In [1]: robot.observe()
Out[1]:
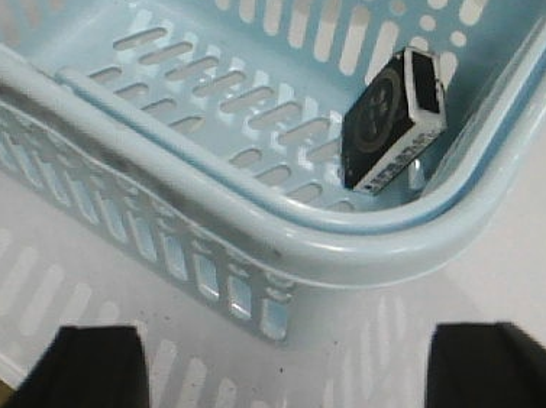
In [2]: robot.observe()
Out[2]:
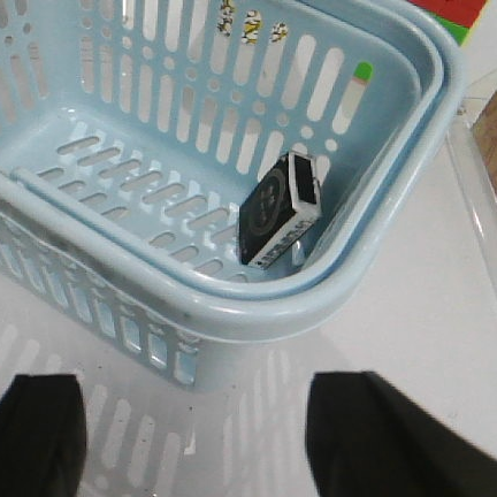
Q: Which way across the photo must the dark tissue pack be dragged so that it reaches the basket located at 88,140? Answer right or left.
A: Left.
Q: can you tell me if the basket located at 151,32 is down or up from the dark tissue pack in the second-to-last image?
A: Up.
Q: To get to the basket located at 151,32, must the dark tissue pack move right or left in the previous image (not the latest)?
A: Left.
